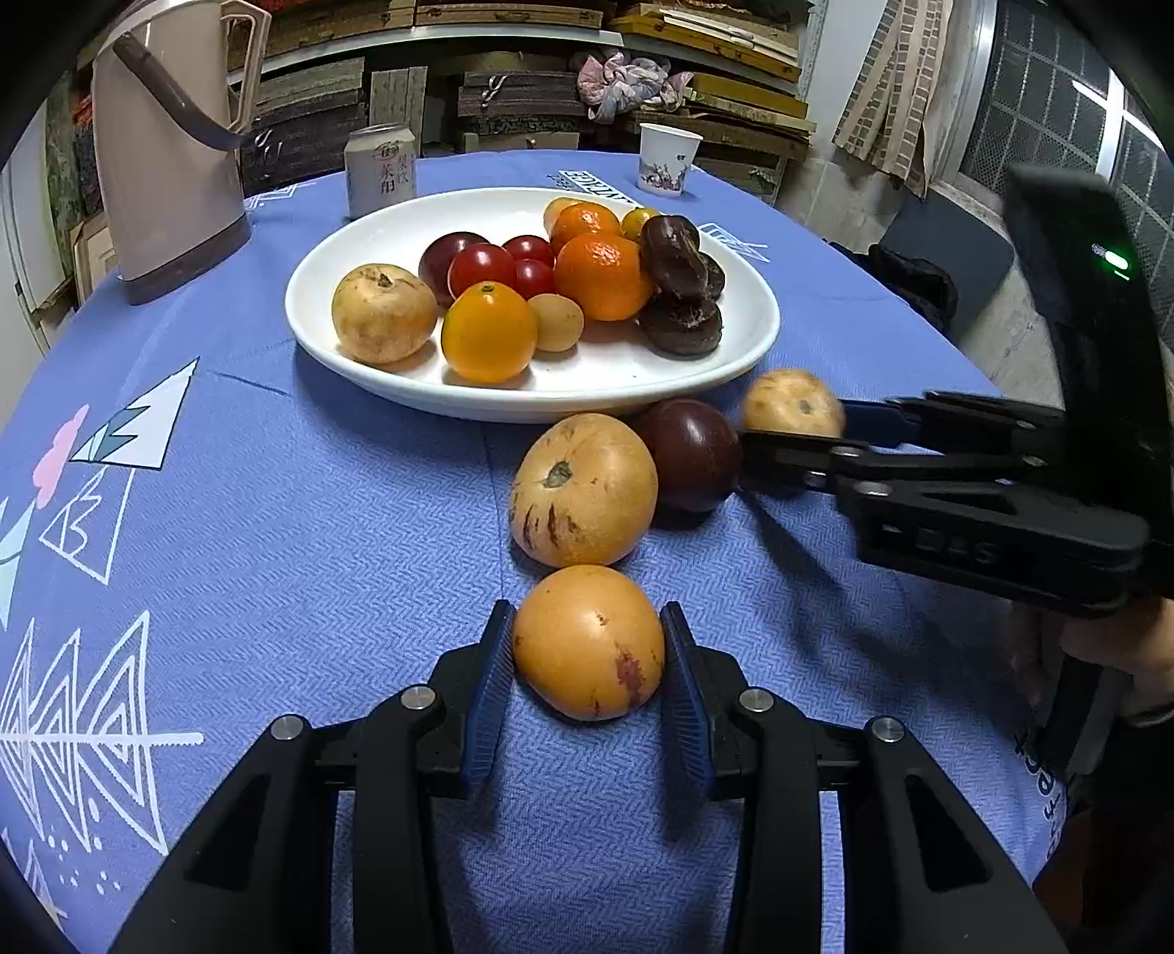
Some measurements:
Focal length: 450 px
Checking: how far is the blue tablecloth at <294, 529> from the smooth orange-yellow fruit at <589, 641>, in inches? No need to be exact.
It's about 4 in.
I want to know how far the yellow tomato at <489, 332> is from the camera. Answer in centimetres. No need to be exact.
15 cm or so.
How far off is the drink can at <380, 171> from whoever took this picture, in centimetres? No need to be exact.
I'd estimate 27 cm.
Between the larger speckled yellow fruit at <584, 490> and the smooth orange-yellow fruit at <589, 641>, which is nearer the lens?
The smooth orange-yellow fruit, it seems.
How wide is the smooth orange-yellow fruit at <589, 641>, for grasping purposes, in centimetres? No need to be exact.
The smooth orange-yellow fruit at <589, 641>: about 4 cm.
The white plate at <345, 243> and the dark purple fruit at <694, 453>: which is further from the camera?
The white plate, I'd say.
